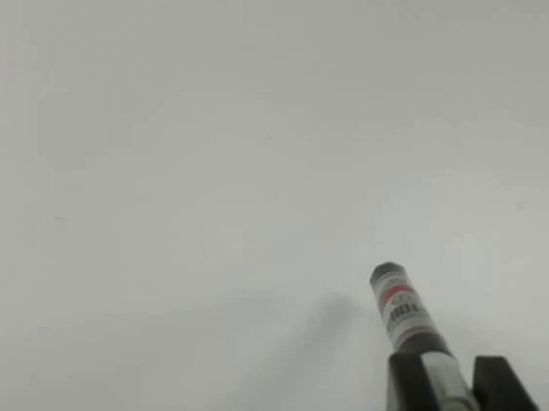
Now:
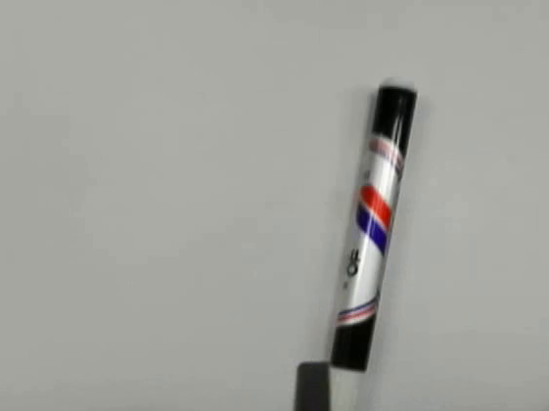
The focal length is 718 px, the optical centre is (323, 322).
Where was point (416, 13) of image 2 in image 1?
[443, 86]
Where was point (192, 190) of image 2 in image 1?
[249, 218]
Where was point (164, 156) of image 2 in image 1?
[230, 190]
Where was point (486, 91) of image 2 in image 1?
[499, 152]
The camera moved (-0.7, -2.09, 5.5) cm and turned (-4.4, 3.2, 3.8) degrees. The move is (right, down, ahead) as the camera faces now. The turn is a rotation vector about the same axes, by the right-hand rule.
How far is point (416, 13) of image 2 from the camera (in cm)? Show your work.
Same point in image 1: (443, 86)
Lens distortion: small
With the camera's turn undone = (443, 86) rotated by (4.4, -3.2, -3.8) degrees = (387, 19)
Disparity in x = 387 - 416 = -29 px
Pixels from centre = 387 - 323 = 64 px
Depth = (focal length * move right - pixels from centre * move ahead) / disparity = (718 * (-0.7) - 64 * 5.5) / (-29) = (-502.6 - 352) / (-29) = -854.6 / (-29) = 29.5 cm
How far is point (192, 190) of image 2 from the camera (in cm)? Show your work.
Same point in image 1: (249, 218)
Lens distortion: small
With the camera's turn undone = (249, 218) rotated by (4.4, -3.2, -3.8) degrees = (198, 167)
Disparity in y = 167 - 190 = -23 px
Pixels from centre = 167 - 322 = -155 px
Depth = (focal length * move down - pixels from centre * move ahead) / disparity = (718 * (-2.09) - (-155) * 5.5) / (-23) = (-1500.62 - (-852.5)) / (-23) = -648.12 / (-23) = 28.2 cm
